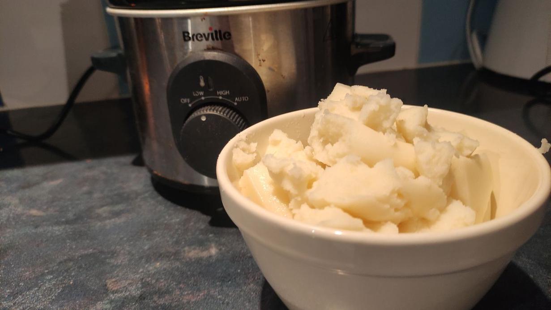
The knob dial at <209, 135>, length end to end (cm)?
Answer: I'd guess 5.1cm.
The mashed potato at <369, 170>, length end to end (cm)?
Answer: I'd guess 14.3cm.
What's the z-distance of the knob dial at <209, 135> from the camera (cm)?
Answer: It's roughly 42.8cm from the lens.
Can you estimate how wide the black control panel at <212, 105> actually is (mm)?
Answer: Best guess: 73mm.
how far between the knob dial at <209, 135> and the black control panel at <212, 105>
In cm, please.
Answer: Best guess: 2.4cm.
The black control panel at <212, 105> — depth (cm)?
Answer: Somewhere near 43.4cm.
